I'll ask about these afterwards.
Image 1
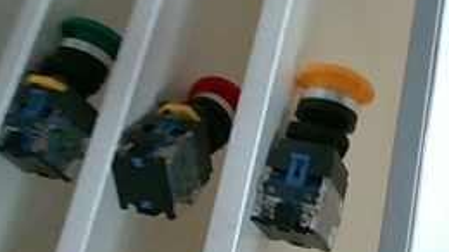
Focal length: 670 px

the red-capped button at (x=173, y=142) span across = 40 mm
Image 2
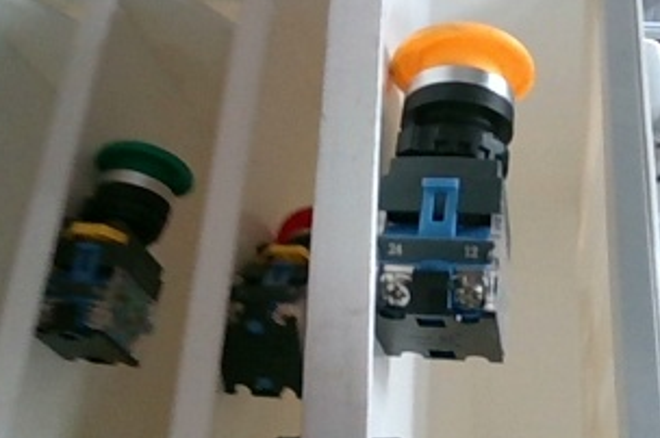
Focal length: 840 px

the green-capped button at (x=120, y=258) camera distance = 291 mm
